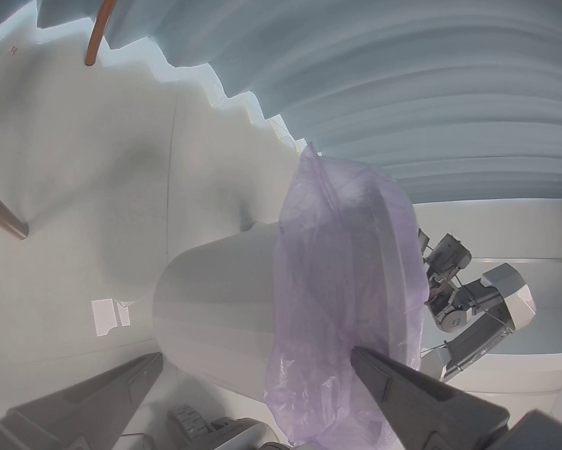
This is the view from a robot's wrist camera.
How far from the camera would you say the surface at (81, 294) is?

roughly 26 cm

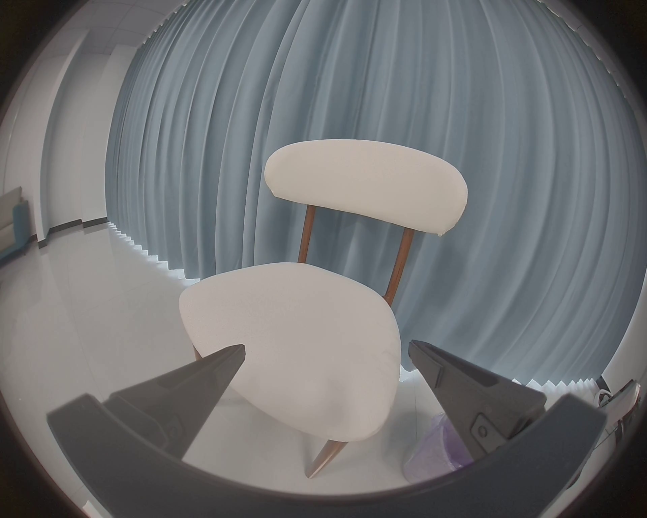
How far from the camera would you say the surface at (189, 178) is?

roughly 70 cm

